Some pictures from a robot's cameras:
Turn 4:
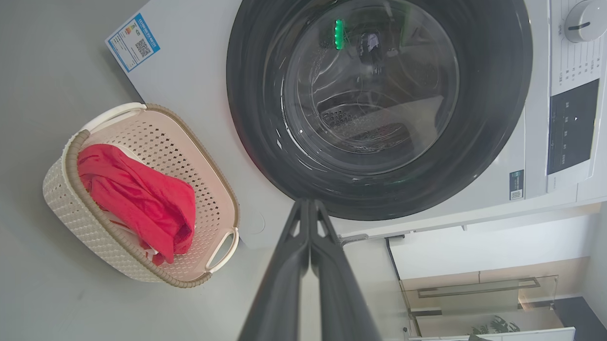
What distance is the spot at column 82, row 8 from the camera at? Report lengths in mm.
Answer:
It's about 404mm away.
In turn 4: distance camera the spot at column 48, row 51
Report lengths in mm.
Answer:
Approximately 350mm.
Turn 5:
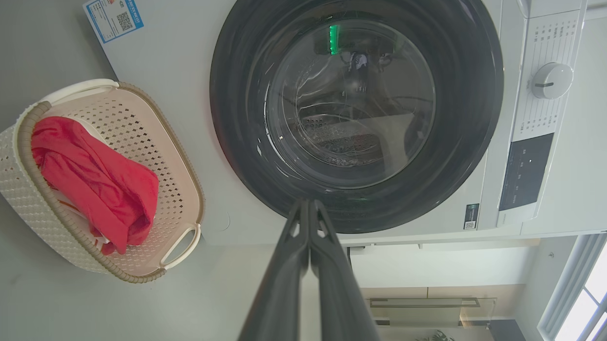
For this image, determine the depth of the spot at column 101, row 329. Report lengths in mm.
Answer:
That's 411mm.
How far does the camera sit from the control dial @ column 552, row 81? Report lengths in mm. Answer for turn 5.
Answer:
Close to 363mm.
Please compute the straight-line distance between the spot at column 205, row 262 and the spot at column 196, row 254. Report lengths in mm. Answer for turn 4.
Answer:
Straight line: 47mm.
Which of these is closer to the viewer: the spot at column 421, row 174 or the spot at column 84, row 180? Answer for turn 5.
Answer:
The spot at column 84, row 180 is closer to the camera.
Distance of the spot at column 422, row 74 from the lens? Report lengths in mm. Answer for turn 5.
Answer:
The camera is 398mm from the spot at column 422, row 74.
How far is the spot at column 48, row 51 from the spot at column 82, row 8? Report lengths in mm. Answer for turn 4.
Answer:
I get 116mm.
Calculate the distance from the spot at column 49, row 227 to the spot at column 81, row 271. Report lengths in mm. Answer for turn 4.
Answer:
Estimated: 83mm.
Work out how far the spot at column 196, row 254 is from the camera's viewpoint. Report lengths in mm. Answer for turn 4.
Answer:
The camera is 460mm from the spot at column 196, row 254.
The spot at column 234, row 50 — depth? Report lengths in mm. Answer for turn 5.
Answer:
It's about 407mm away.
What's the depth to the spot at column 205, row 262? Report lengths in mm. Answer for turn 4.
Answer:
Approximately 425mm.
